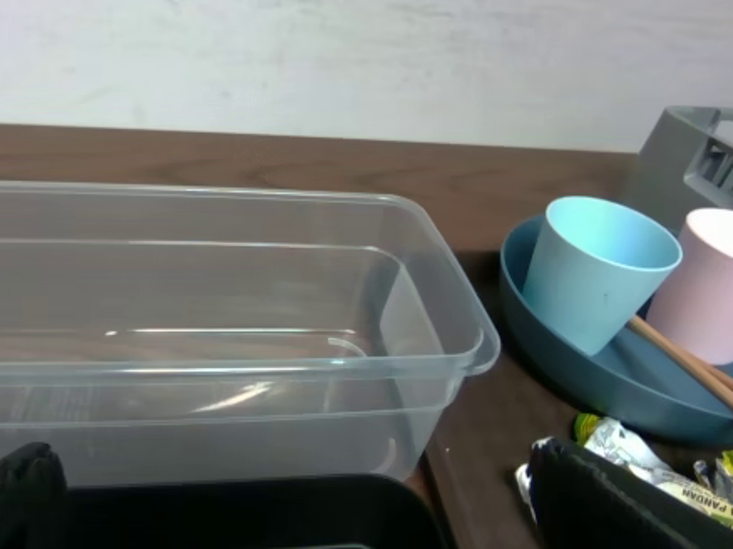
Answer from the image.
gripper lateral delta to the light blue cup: 17.0 centimeters to the right
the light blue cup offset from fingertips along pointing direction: 20.2 centimeters
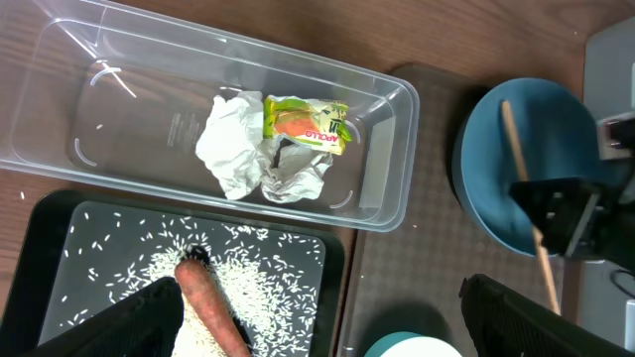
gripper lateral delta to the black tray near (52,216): 24.1 centimeters to the left
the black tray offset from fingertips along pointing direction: 17.2 centimeters
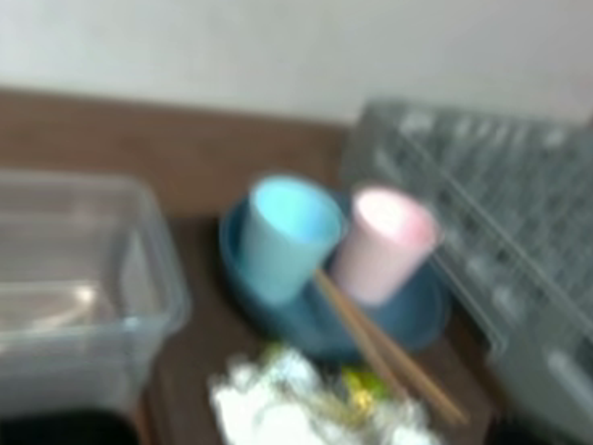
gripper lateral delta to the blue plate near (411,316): 14.4 centimeters to the right
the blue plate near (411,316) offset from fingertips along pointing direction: 30.7 centimeters
